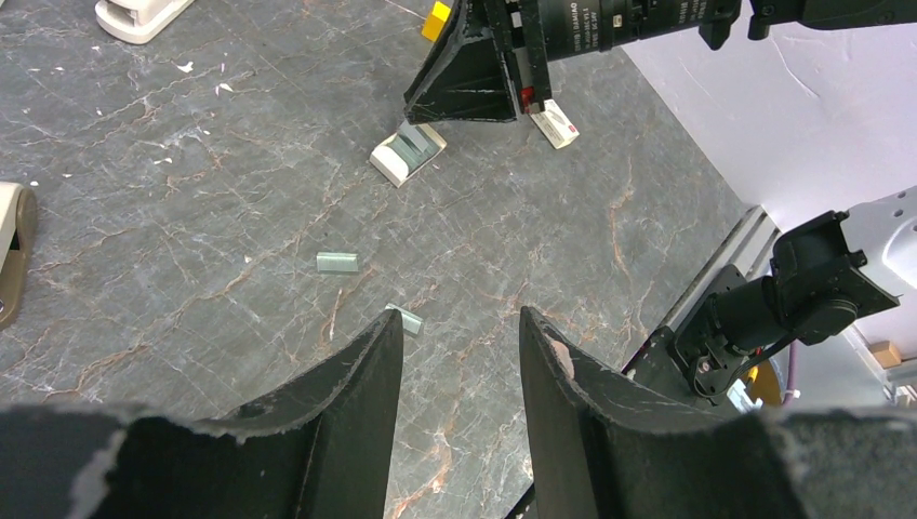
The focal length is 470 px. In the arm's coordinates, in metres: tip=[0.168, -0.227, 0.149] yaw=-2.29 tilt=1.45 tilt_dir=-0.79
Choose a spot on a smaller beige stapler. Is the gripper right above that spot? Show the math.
Smaller beige stapler: at (17, 197)
Spot straight below the gripper: (334, 415)
Offset right in the picture ≈ -0.158 m
Offset up in the picture ≈ 0.068 m
Picture right, in the arm's axes = (cos(yaw), sin(yaw)) = (cos(-2.29), sin(-2.29)) = (-0.659, -0.752)
Picture up, in the arm's axes = (-sin(yaw), cos(yaw)) = (0.752, -0.659)
Move = offset right × picture right + offset up × picture up = -0.158 × (-0.659, -0.752) + 0.068 × (0.752, -0.659) = (0.155, 0.074) m
Goal = tip + move = (0.168, -0.227) + (0.155, 0.074) = (0.323, -0.153) m
Length of the move = √(0.155² + 0.074²) = 0.172 m
Lined up (within 0.02 m)? 0.172 ≥ 0.02, so no
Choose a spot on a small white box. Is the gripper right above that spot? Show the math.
Small white box: at (558, 137)
Spot straight below the gripper: (334, 415)
Offset right in the picture ≈ 0.184 m
Offset up in the picture ≈ 0.293 m
Picture right, in the arm's axes = (cos(yaw), sin(yaw)) = (cos(-2.29), sin(-2.29)) = (-0.659, -0.752)
Picture up, in the arm's axes = (-sin(yaw), cos(yaw)) = (0.752, -0.659)
Move = offset right × picture right + offset up × picture up = 0.184 × (-0.659, -0.752) + 0.293 × (0.752, -0.659) = (0.099, -0.331) m
Goal = tip + move = (0.168, -0.227) + (0.099, -0.331) = (0.267, -0.558) m
Length of the move = √(0.099² + (-0.331)²) = 0.345 m
Lined up (within 0.02 m)? 0.345 ≥ 0.02, so no
